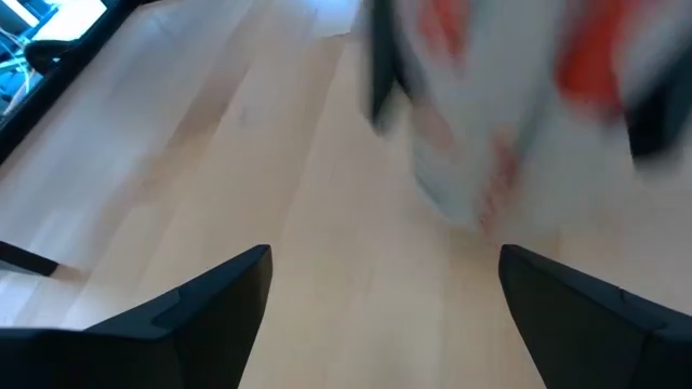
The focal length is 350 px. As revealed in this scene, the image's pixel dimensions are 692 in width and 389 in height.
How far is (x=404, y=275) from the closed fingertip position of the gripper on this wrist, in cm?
6.0

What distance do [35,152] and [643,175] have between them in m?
0.510

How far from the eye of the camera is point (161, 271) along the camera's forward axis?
21.7 centimetres

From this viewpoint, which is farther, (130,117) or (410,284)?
(130,117)

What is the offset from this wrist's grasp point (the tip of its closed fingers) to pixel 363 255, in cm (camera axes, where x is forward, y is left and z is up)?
(6.8, 0.3, -1.0)

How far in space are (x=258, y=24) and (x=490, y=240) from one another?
1.028 ft

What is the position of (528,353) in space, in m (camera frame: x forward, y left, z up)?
(0.133, -0.069, -0.060)

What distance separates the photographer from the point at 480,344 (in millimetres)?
140

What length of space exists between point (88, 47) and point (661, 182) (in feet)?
1.982

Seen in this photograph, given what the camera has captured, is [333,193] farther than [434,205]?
Yes

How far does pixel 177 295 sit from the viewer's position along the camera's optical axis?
0.232 ft

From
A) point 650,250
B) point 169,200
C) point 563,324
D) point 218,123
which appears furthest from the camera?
point 218,123

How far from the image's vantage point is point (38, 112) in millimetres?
413

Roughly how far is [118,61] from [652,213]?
52.6 centimetres

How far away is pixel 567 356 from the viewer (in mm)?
76

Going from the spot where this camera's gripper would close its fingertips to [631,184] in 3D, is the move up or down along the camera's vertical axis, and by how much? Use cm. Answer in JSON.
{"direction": "up", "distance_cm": 2.5}

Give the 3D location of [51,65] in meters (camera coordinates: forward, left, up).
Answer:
(0.442, 0.380, 0.170)

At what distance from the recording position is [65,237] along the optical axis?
26.9cm

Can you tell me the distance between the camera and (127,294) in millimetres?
216

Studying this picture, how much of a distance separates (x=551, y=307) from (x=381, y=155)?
0.141 m

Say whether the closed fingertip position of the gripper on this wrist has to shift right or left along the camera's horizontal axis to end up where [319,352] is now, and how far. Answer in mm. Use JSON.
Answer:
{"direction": "left", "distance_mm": 24}

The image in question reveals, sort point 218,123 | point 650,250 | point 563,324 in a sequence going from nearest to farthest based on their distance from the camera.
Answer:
point 563,324, point 650,250, point 218,123

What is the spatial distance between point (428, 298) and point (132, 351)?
0.418 feet

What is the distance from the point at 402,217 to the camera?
0.182 m

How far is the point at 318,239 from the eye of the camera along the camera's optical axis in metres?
0.192

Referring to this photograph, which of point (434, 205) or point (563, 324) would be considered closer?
point (563, 324)

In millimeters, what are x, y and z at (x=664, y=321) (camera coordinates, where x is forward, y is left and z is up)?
(61, -55, -22)
